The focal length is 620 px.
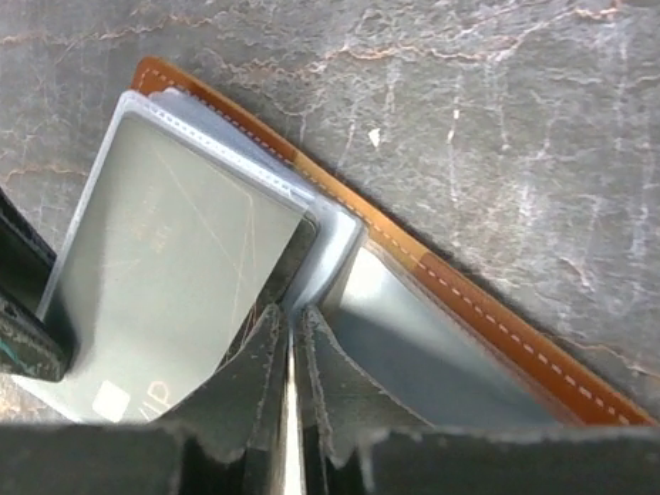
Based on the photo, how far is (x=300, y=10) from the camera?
0.159 m

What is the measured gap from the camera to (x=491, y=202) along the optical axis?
0.425 ft

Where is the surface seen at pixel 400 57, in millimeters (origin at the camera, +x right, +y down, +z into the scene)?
(16, -44, 142)

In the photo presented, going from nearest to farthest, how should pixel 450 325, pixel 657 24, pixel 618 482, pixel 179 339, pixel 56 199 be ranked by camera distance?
pixel 618 482 → pixel 657 24 → pixel 450 325 → pixel 179 339 → pixel 56 199

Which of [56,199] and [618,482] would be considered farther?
[56,199]

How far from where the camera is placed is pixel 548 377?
0.122 m

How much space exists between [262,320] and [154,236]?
1.62 inches

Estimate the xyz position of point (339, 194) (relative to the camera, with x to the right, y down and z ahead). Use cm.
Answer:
(0.2, -1.3, 15.0)

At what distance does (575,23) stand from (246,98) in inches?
3.37

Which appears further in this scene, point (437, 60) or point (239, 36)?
point (239, 36)

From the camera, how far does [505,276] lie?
5.03 inches

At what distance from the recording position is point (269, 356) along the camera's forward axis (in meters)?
0.106

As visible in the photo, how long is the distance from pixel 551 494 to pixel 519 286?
0.097 m

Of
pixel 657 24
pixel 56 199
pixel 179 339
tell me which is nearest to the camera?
pixel 657 24

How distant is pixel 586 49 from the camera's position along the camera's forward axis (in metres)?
0.119

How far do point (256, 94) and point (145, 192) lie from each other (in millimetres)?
42

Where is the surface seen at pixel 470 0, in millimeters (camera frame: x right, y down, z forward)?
(30, -53, 132)

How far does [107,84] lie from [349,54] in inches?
3.88

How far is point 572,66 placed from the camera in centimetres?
12.1

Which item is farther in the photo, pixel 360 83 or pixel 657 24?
pixel 360 83

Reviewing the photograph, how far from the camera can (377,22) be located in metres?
0.146

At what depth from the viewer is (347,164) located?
15.0 cm
